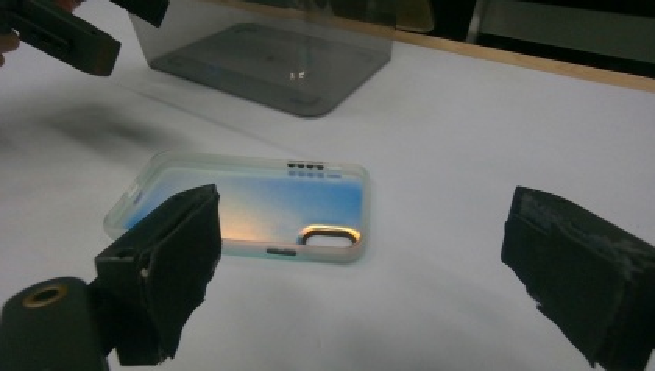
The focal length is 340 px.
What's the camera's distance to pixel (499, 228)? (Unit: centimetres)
19.6 cm.
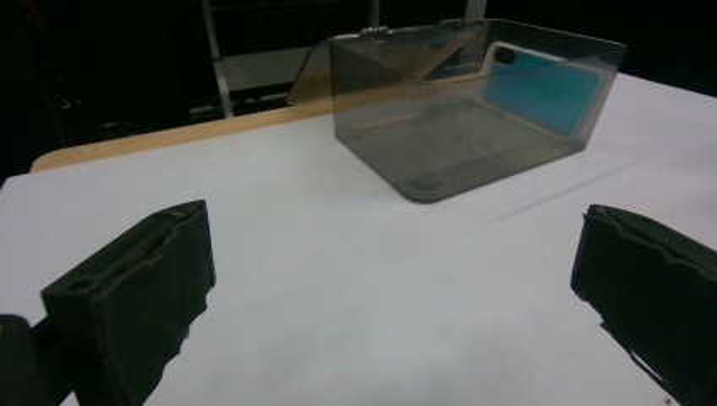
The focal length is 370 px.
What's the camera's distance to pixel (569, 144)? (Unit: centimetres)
35.3 cm.
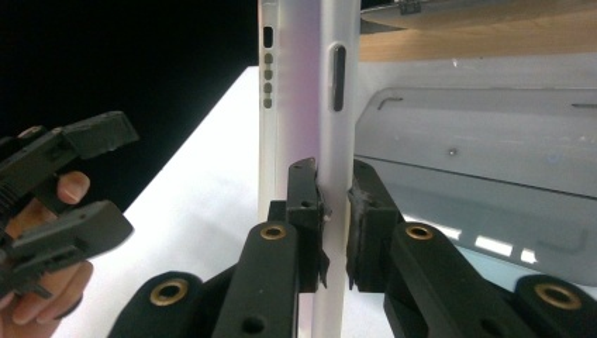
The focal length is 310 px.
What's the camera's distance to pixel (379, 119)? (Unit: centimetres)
33.9 cm.
